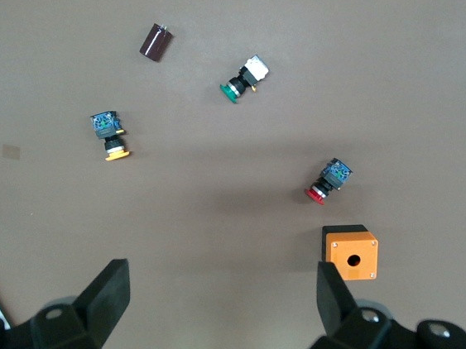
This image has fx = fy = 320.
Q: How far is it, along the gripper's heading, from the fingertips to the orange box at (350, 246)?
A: The axial distance from the jaws to the orange box at (350, 246) is 34.3 centimetres.
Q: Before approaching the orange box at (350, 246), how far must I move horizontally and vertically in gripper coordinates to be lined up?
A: The in-plane displacement from the gripper axis to the orange box at (350, 246) amounts to 18.3 centimetres to the right and 13.5 centimetres down.
